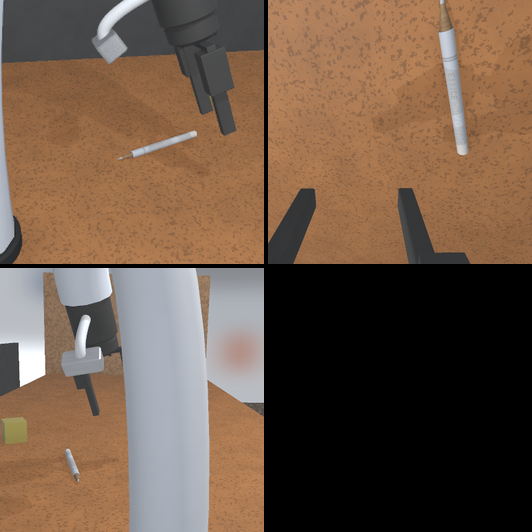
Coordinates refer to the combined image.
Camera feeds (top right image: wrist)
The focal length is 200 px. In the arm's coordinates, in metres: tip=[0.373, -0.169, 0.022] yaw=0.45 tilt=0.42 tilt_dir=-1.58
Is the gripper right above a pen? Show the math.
Pen: pixel (453, 78)
Going straight down, the gripper lands at: (378, 125)
Offset right in the image ≈ 0.061 m
Offset up in the image ≈ 0.066 m
Image right, in the arm's axes = (cos(yaw), sin(yaw)) = (cos(0.45), sin(0.45)) = (0.900, 0.435)
Image up, in the arm's axes = (-sin(yaw), cos(yaw)) = (-0.435, 0.900)
Move = offset right · image right + offset up · image up = 0.061 · (0.900, 0.435) + 0.066 · (-0.435, 0.900) = (0.026, 0.086) m
New position = tip + move = (0.373, -0.169) + (0.026, 0.086) = (0.399, -0.083) m
Length of the move = √(0.026² + 0.086²) = 0.090 m
Lined up (within 0.02 m)? 0.090 ≥ 0.02, so no
